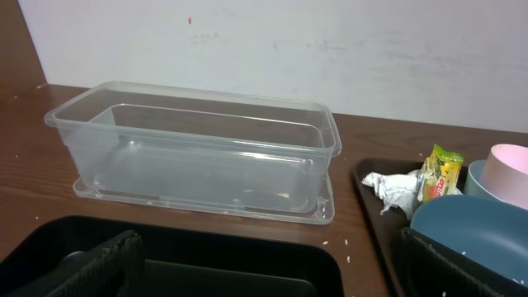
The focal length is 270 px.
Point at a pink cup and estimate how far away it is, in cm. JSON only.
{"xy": [505, 172], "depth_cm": 30.5}
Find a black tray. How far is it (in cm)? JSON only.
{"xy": [200, 263], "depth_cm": 26.0}
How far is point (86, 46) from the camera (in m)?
0.576
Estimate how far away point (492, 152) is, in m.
0.324
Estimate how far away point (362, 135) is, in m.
0.533
